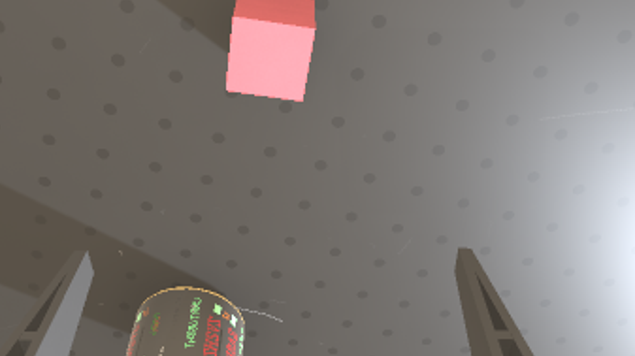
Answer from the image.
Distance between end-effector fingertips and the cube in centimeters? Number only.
9.3

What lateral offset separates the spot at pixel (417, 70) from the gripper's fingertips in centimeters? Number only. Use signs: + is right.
4.8

